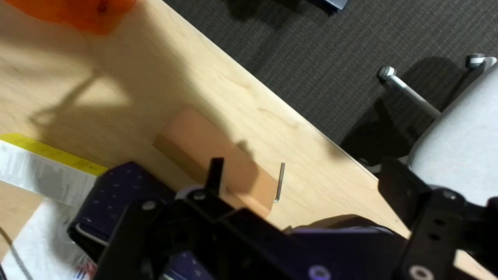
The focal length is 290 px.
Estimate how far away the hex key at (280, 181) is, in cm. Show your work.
Actual size ≈ 5.8 cm
Edges: (276, 202), (284, 162)
Size in pixels = √((284 - 276)² + (202 - 162)²) = 41 px
Distance = focal length · actual size / size in pixels = 290 · 5.8 / 41 = 41.0 cm
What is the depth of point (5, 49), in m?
0.354
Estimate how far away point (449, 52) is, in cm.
110.6
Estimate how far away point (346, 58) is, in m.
1.105
